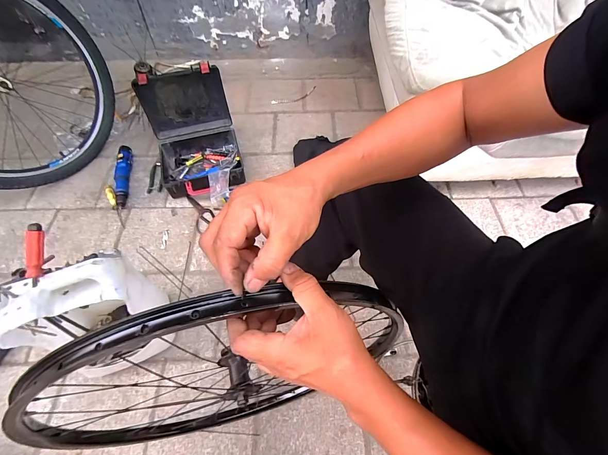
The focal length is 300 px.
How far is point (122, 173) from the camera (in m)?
1.09
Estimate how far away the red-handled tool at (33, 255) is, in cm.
53.6
